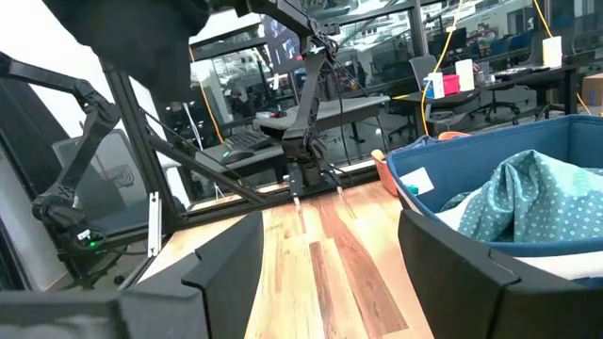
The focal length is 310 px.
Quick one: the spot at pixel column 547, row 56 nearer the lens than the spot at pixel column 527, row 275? no
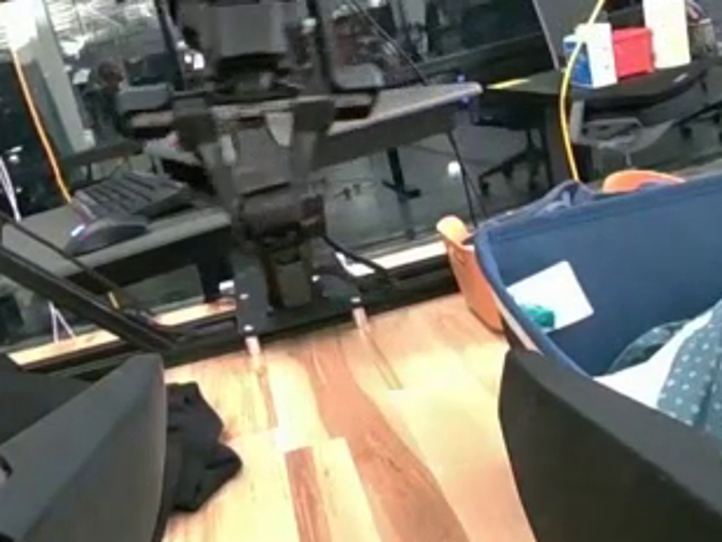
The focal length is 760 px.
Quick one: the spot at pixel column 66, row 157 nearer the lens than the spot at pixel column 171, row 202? no
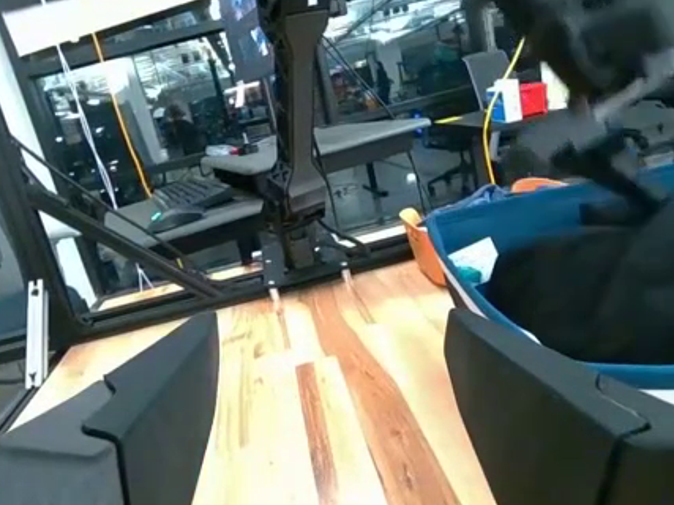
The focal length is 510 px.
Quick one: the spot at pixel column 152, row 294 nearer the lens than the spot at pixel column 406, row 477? no
